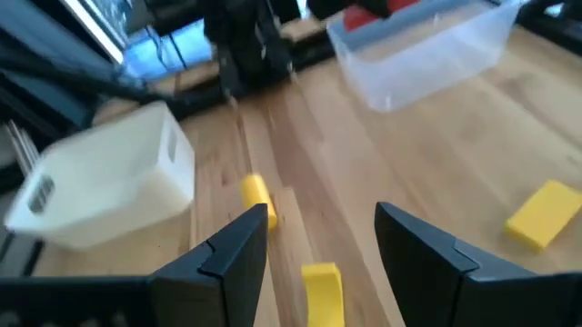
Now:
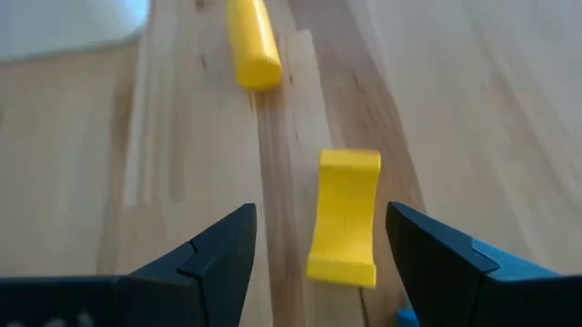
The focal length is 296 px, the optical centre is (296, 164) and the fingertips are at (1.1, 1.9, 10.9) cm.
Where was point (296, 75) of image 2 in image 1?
[286, 216]
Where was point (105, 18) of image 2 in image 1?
[169, 202]
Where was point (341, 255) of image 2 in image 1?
out of view
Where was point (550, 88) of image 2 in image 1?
[445, 200]
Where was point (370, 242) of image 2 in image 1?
[341, 321]
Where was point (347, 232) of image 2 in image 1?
[328, 316]
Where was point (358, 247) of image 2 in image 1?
[334, 325]
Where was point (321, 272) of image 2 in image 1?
out of view
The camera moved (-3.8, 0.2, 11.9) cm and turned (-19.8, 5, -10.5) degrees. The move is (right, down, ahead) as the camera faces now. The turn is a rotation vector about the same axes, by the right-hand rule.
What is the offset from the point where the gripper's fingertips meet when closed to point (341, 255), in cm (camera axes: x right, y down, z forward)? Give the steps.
Same point in image 1: out of view, so can't triangulate
Depth ≈ 13.3 cm
Right of the camera = (x - centre x) * depth / focal length = (341 - 296) * 13.3 / 296 = 2.0 cm
Down from the camera = (y - centre y) * depth / focal length = (255 - 164) * 13.3 / 296 = 4.1 cm
Offset = (right, down, depth) - fingertips = (2.0, 4.1, 13.3) - (1.1, 1.9, 10.9) = (0.9, 2.2, 2.4) cm
Between the fingers? no
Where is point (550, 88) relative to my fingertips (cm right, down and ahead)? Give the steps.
Same point in image 1: (445, 200)
Lens distortion: small
Without the rotation = (445, 200) rotated by (19.8, -5, 10.5) degrees = (415, 121)
Shift in x = 415 - 550 = -135 px
Pixels from centre = 415 - 296 = 119 px
Depth = (focal length * move right - pixels from centre * move ahead) / shift = (296 * (-3.8) - 119 * 11.9) / (-135) = (-1124.8 - 1416.1) / (-135) = -2540.9 / (-135) = 18.8 cm
Right of the camera ≈ 16.3 cm
Down from the camera ≈ -4.9 cm
Offset = (right, down, depth) - fingertips = (16.3, -4.9, 18.8) - (1.1, 1.9, 10.9) = (15.2, -6.8, 7.9) cm
Between the fingers? no
